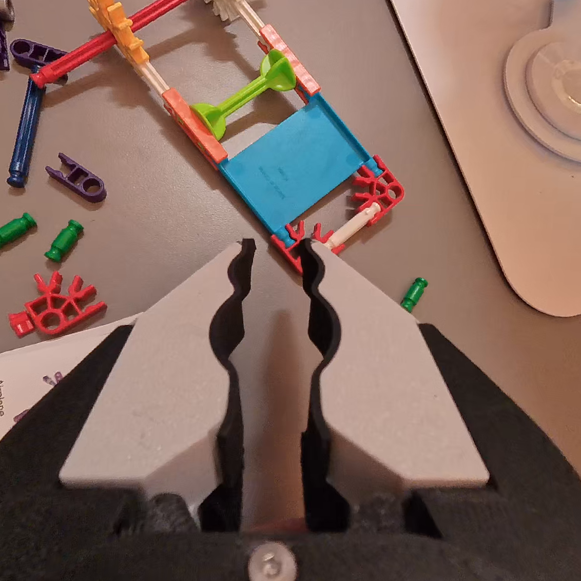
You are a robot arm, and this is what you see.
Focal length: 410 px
In this picture, how far from the camera is point (287, 195)? No need to be exact. Spell it out. -> Seven inches.
Depth to the red connector at (57, 305), please. No need to be exact. Spell it out. -> Six inches.
how far point (409, 248) from the red connector at (57, 305)
No need to be exact. Spell it out. -> Six inches.
Is point (342, 450) nearer the camera than the blue panel at (291, 169), or is it the reverse? -> Point (342, 450).
Could you figure out which of point (491, 433) and point (409, 248) is farther away? -> Point (409, 248).
How far does point (312, 454) lie from the point of view of this shot? No need to be exact. Spell it out. -> Six inches.
